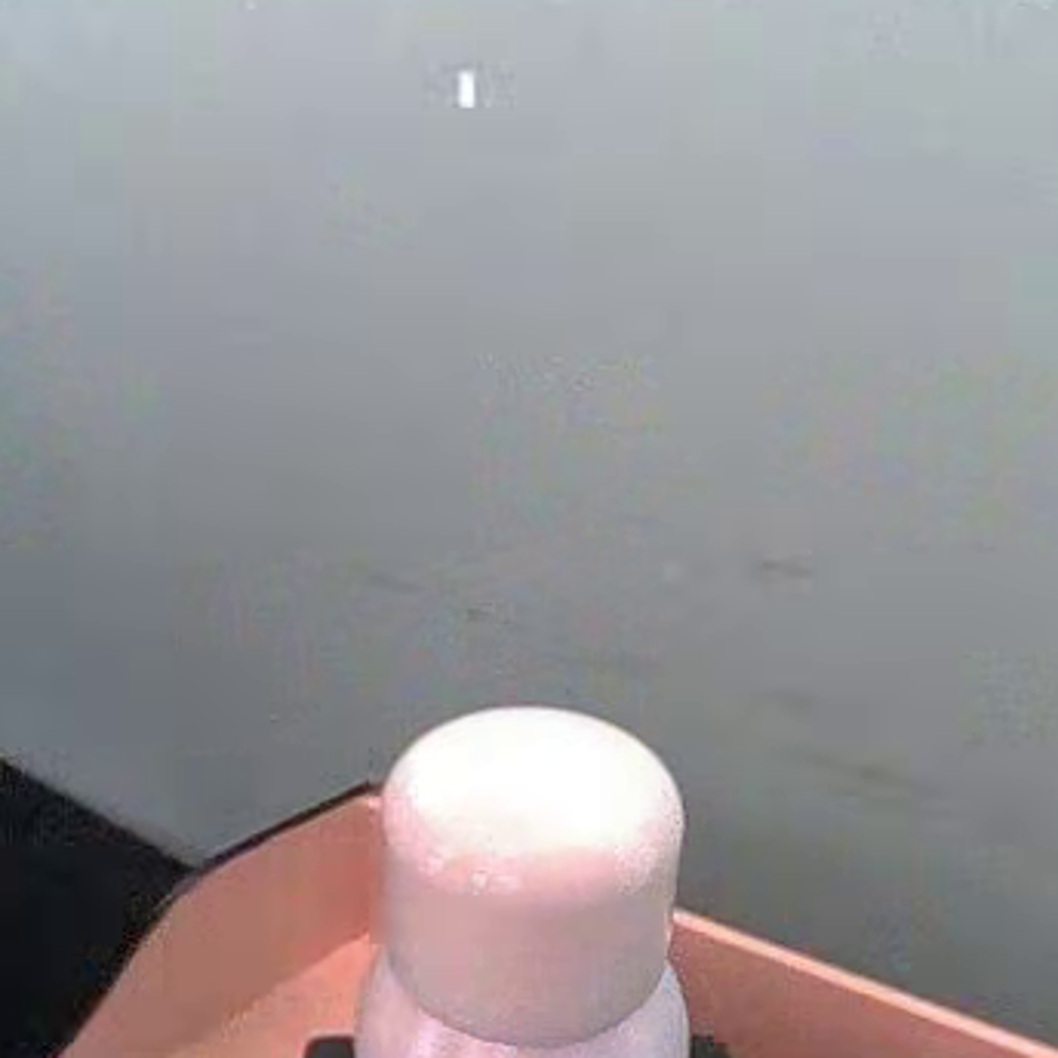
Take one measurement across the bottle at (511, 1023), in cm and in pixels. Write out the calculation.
Real size ≈ 3.8 cm
Opposite edges: (357, 1028), (682, 1019)
Apparent size = √((682 − 357)² + (1028 − 1019)²) = 325 px
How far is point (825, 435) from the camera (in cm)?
35.8
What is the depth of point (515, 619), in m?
0.457
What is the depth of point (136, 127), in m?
0.518
